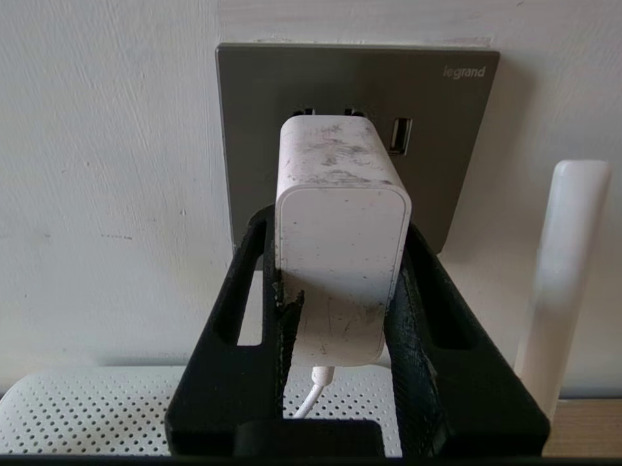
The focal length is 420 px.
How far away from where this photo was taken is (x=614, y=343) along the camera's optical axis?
0.760 ft

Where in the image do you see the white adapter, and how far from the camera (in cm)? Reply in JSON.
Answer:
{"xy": [343, 240], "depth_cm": 9.6}

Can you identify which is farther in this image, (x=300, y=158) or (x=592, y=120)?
(x=592, y=120)

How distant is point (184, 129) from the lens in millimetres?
148

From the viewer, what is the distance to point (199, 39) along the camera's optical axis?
132 millimetres

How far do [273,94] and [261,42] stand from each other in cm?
1.7

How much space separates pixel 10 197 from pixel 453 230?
18.1 centimetres

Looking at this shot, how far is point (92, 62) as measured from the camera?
0.133 m

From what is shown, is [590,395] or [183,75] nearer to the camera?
[183,75]

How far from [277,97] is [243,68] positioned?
14 millimetres

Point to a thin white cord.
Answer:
(310, 399)

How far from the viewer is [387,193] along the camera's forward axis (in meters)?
0.090

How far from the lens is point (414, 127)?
0.142m

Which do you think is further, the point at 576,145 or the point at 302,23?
the point at 576,145

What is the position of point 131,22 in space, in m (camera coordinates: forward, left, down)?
(0.128, 0.056, -0.066)

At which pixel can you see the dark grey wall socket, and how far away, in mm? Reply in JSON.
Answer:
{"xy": [359, 77], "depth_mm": 132}

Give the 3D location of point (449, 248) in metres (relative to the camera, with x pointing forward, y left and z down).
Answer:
(0.187, -0.061, 0.007)

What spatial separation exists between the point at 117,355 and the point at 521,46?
224mm

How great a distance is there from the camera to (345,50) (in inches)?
5.01

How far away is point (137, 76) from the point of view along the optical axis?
0.137 m
